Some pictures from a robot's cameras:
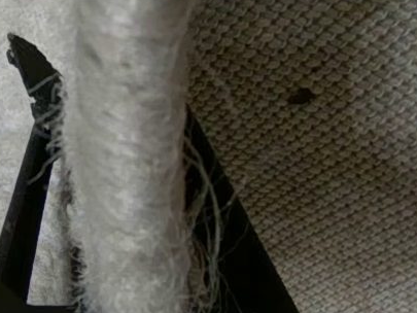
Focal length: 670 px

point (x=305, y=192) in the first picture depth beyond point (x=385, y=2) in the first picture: 0.028 m
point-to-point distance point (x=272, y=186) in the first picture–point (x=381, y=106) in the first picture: 0.029 m
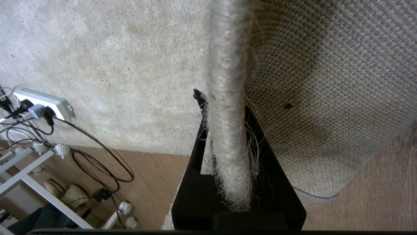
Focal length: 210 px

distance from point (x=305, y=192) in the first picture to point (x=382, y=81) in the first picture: 0.031 m
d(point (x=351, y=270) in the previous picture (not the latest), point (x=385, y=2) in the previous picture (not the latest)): 0.070 m
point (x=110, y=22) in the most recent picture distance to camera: 0.329 m
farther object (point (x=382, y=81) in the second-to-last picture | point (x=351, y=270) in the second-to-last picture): point (x=351, y=270) in the second-to-last picture
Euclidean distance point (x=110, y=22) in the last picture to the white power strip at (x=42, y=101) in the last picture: 0.364 m
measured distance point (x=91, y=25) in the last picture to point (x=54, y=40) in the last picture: 0.129 m
